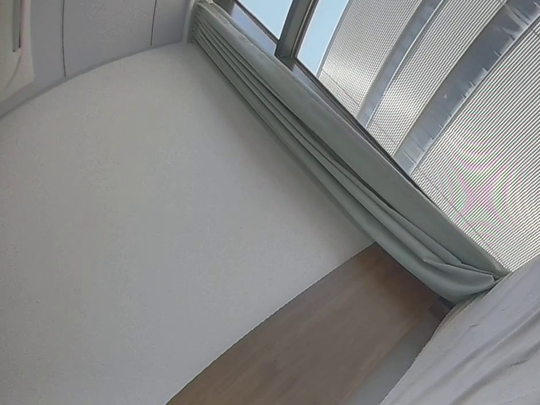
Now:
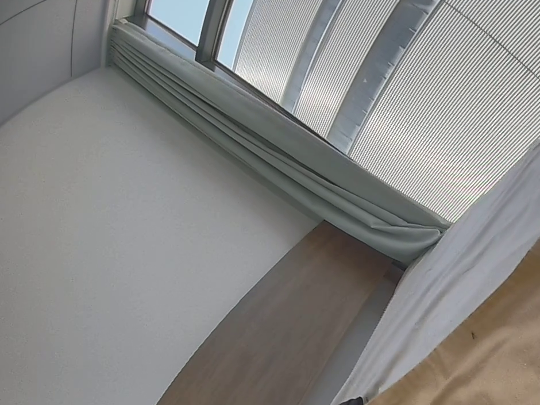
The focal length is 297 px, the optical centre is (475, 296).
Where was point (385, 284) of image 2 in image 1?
[427, 319]
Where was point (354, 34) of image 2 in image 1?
[436, 55]
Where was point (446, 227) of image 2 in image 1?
[501, 275]
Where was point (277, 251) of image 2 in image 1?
[325, 265]
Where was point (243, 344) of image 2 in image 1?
[271, 358]
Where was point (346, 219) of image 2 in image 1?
[400, 246]
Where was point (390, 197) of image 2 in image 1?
[448, 233]
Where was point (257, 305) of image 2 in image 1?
[292, 320]
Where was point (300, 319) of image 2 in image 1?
[333, 343]
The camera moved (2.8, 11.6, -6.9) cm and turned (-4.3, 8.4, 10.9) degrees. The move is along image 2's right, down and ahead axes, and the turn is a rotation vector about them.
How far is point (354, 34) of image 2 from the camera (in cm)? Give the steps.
In image 1: (436, 55)
Lens distortion: too large to triangulate
Depth by eye ≈ 86.2 cm
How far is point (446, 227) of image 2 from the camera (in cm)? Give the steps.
In image 1: (501, 275)
Lens distortion: small
With the camera's turn undone = (501, 275) rotated by (4.3, -8.4, -10.9) degrees = (451, 252)
Parallax in y = 252 − 227 = 25 px
Pixels from centre = 252 − 296 = -44 px
Depth = (focal length × move down − pixels from centre × move ahead) / parallax = (297 × 11.6 − (-44) × (-6.9)) / 25 = (3445.2 − 303.6) / 25 = 3141.6 / 25 = 125.7 cm
